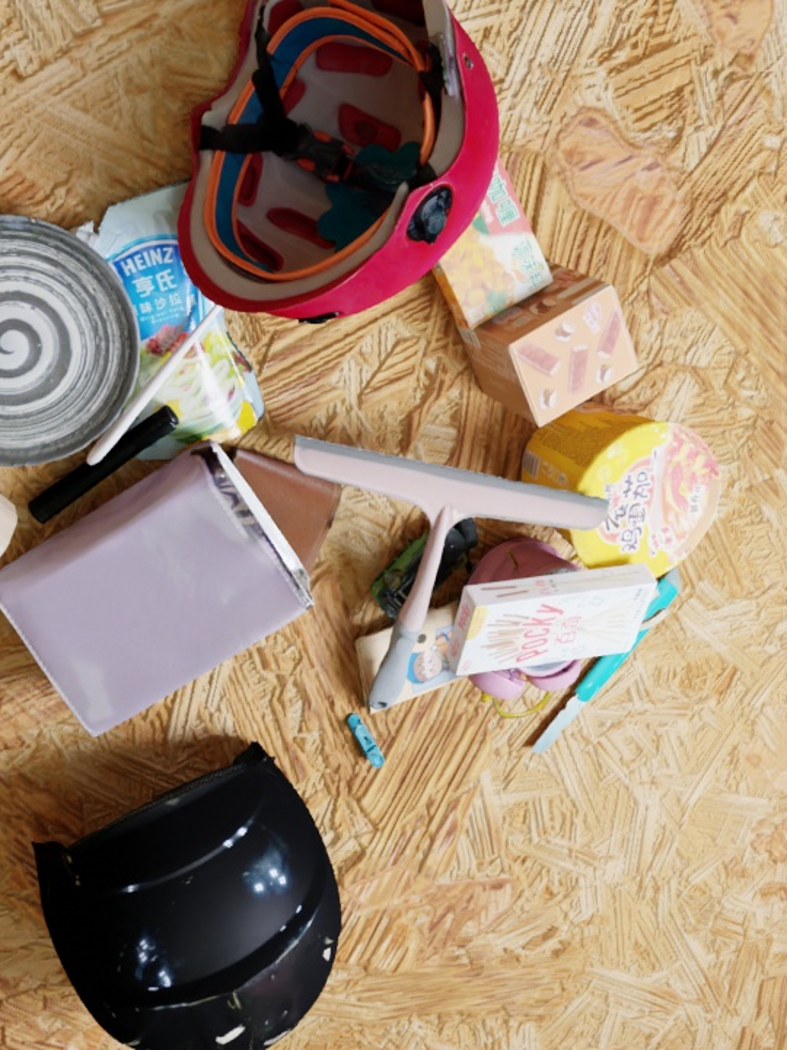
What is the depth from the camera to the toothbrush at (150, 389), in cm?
95.3
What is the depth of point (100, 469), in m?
0.970
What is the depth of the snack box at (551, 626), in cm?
106.9
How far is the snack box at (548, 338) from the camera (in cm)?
104.3
